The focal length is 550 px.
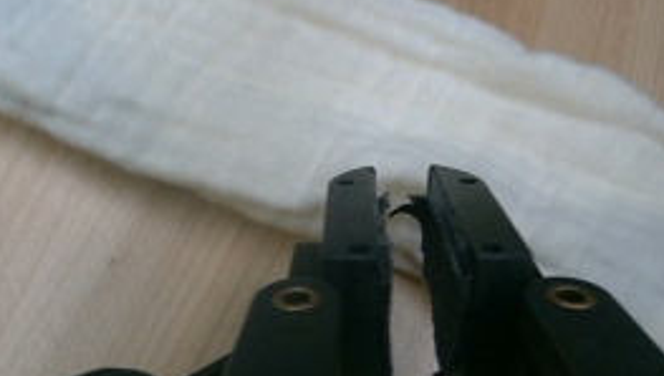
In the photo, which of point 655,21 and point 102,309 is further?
point 655,21

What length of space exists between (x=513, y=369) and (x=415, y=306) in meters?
0.046

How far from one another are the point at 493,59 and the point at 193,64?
6.7 cm

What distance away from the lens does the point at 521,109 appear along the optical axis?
123 mm

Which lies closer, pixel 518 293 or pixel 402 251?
pixel 518 293

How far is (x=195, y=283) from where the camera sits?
12.2 cm

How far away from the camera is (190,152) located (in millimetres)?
111

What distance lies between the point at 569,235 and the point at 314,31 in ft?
0.240

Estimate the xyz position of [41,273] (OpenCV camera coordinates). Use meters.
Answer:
(-0.062, 0.019, 0.120)

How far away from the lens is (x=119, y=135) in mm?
113

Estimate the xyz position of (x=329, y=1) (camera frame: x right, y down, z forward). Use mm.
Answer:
(0, -44, 133)

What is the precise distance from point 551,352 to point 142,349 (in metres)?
0.086

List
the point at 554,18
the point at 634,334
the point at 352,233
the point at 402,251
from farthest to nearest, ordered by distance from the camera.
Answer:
the point at 554,18 > the point at 402,251 > the point at 352,233 > the point at 634,334

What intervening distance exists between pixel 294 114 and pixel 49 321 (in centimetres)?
6.7

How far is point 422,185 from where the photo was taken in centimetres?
11.3

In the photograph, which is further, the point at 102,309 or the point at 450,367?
the point at 102,309

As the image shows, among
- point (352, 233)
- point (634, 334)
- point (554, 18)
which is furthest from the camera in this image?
point (554, 18)

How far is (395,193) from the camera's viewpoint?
11.1 cm

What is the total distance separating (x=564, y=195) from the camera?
0.115 metres

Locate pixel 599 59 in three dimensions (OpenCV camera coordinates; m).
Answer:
(0.081, -0.039, 0.164)

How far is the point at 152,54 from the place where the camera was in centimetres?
11.8

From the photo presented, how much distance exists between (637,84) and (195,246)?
0.445ft

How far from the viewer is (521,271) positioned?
76mm
